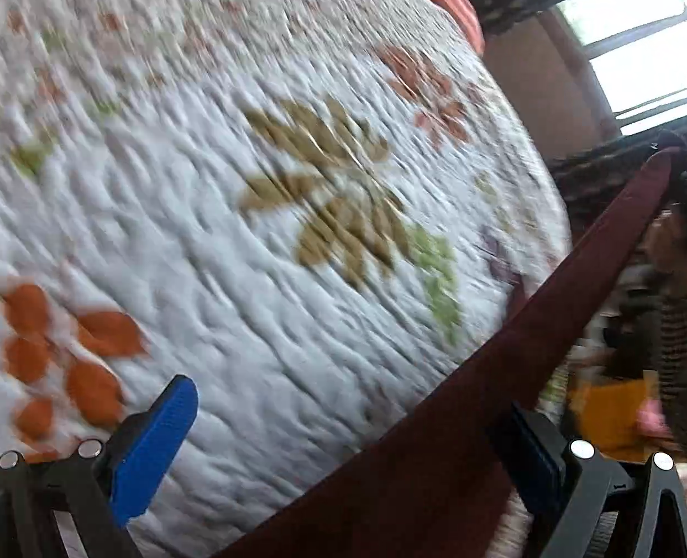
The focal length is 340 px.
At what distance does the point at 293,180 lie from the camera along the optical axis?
187mm

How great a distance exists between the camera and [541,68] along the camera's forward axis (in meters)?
1.759

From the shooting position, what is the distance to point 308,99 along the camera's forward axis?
21.6 cm

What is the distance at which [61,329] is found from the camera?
93 mm

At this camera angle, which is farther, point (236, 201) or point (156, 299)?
point (236, 201)

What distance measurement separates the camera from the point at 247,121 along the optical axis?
17.5cm

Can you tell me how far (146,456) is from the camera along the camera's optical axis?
69 mm

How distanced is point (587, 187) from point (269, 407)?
243.1 centimetres

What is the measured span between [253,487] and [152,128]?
0.575ft

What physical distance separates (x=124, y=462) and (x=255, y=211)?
13.2cm

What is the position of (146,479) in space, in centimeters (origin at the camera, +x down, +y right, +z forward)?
(5.2, -5.2, 6.7)

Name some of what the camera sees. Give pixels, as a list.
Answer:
- pants (445, 447)
- window (666, 38)

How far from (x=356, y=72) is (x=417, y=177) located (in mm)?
113

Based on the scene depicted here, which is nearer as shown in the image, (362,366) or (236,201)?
(236,201)

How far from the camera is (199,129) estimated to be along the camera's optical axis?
0.500 feet

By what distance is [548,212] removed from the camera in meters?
0.656

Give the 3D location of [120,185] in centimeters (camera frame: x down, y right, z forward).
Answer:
(-4.1, -9.6, 12.0)

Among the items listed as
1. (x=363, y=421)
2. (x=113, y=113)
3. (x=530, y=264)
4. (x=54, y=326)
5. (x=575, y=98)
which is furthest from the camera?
(x=575, y=98)
